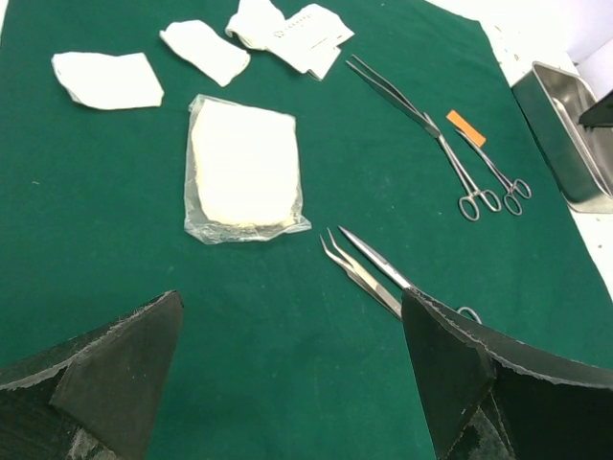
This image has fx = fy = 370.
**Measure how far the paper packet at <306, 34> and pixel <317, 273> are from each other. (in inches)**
The paper packet at <306, 34> and pixel <317, 273> are 10.5 in apart.

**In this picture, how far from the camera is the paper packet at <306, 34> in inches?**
In this image, the depth of the paper packet at <306, 34> is roughly 15.6 in.

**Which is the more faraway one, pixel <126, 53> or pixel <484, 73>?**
Checking pixel <126, 53> against pixel <484, 73>, the farther from the camera turns out to be pixel <484, 73>.

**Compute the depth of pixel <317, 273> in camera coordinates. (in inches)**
The camera sees pixel <317, 273> at a depth of 11.3 in.

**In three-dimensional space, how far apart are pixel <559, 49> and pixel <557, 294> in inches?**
Pixel <559, 49> and pixel <557, 294> sit about 24.0 in from each other.

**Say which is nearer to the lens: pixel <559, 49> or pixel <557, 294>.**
Of pixel <557, 294> and pixel <559, 49>, the one nearer the lens is pixel <557, 294>.

